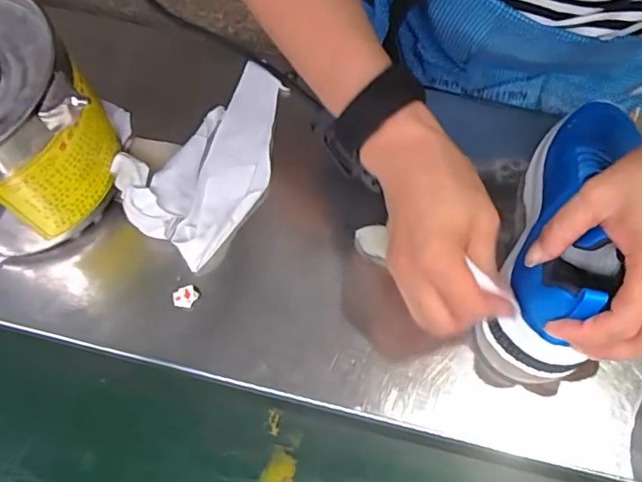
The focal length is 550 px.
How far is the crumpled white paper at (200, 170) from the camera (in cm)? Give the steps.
Endpoints: (276, 78), (141, 232)
Physical size: about 15.4 cm
Size in pixels = sqrt((276 - 141)^2 + (232 - 78)^2) = 205 px
Distance = focal length * physical size / size in pixels = 550 * 15.4 / 205 = 41.3 cm
